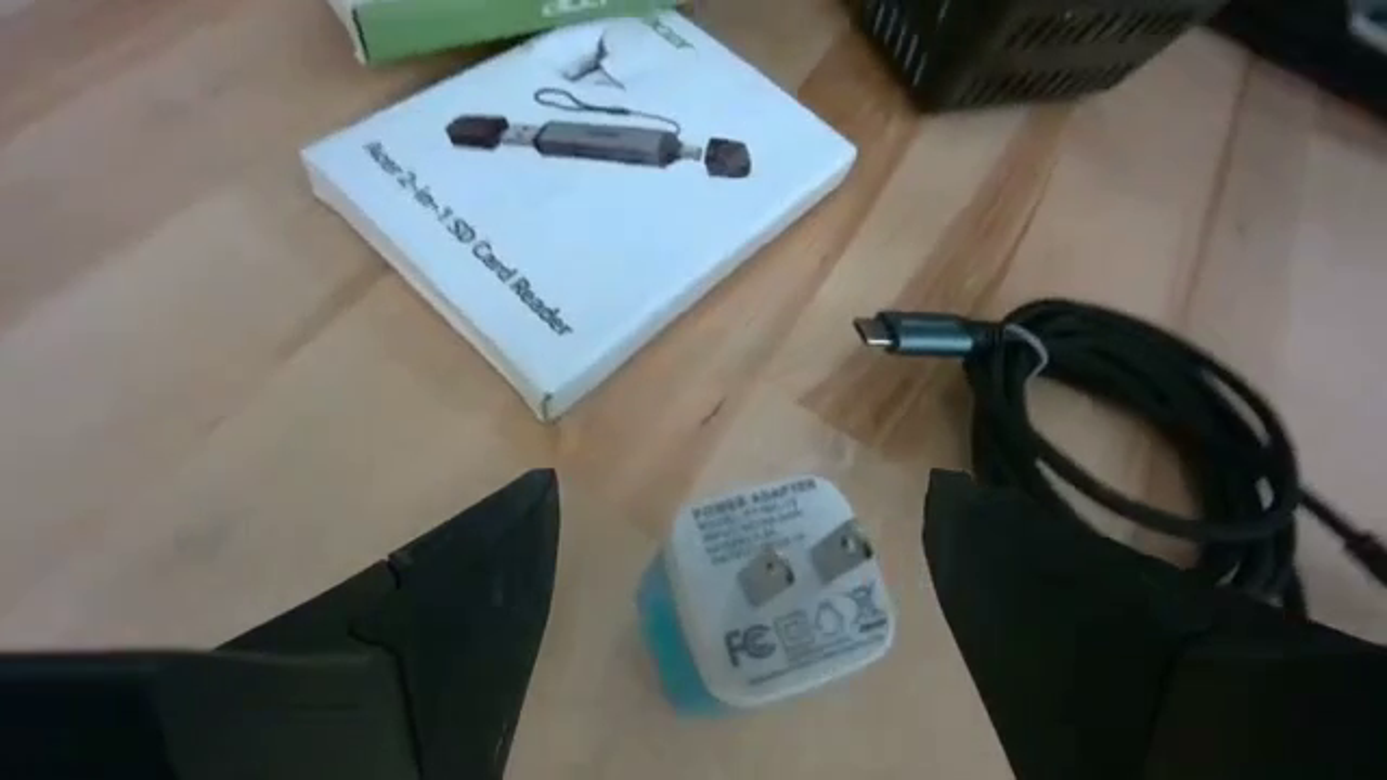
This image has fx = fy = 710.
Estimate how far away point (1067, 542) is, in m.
0.08
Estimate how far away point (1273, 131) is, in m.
0.27
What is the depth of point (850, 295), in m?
0.19
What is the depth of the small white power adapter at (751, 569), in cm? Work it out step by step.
Real size: about 3.1 cm
Edge pixels: (729, 495), (790, 693)
Size in pixels = sqrt((790 - 729)^2 + (693 - 495)^2) = 207 px
Distance = focal length * real size / size in pixels = 710 * 3.1 / 207 = 10.6 cm
